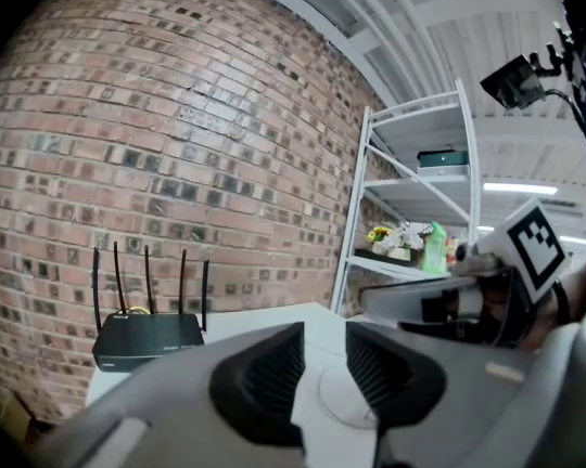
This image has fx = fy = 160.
3D distance between the spot at pixel (340, 343) and the spot at pixel (195, 287): 50 cm
the spot at pixel (195, 287) range from camera: 49 cm
the spot at pixel (215, 184)-to-spot at pixel (380, 130) depth gap: 33 cm
lens-to-spot at pixel (342, 302) distance: 90 cm
